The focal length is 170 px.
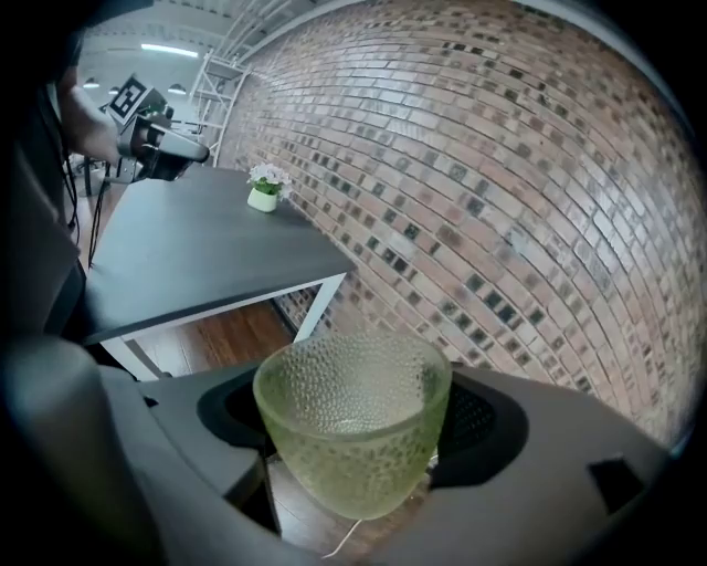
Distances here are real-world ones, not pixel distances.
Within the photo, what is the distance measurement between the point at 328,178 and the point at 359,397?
79.6 centimetres

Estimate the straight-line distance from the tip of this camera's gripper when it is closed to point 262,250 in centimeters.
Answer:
46.4

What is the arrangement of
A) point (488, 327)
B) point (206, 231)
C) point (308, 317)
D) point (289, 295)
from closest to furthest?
point (206, 231) < point (488, 327) < point (308, 317) < point (289, 295)

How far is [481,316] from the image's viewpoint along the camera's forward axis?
447 mm

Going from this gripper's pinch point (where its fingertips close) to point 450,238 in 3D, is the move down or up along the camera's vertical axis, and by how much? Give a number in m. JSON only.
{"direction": "up", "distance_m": 0.176}

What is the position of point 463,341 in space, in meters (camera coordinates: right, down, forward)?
(0.372, 0.216, 0.489)

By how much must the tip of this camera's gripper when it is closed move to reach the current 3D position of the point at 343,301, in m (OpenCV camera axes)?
(-0.047, 0.055, 0.658)

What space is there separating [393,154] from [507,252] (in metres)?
0.49

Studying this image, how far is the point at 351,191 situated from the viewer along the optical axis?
0.63 m

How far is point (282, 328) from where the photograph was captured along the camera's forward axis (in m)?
1.10

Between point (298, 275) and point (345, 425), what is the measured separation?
1.336 feet

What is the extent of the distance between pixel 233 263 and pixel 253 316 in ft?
2.83

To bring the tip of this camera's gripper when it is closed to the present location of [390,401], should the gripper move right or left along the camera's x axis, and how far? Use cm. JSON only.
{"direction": "right", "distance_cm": 3.2}

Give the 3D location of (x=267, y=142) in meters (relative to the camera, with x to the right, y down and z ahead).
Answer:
(-0.618, -0.970, 0.911)

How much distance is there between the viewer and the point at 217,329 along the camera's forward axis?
0.86 metres

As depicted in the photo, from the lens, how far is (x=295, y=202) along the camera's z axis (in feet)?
2.74

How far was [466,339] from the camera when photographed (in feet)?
1.58

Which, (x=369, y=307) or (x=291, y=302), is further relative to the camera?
(x=291, y=302)

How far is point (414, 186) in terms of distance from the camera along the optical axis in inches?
19.35

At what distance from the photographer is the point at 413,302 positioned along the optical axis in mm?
573

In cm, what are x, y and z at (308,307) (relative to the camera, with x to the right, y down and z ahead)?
(-26.7, 17.5, 94.2)

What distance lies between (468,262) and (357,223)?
42.5 cm

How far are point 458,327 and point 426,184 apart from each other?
48.4 cm

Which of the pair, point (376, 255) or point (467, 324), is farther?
point (376, 255)

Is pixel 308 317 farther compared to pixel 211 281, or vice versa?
pixel 308 317

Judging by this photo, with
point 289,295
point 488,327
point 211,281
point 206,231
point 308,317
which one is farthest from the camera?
point 289,295

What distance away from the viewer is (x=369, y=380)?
103 millimetres
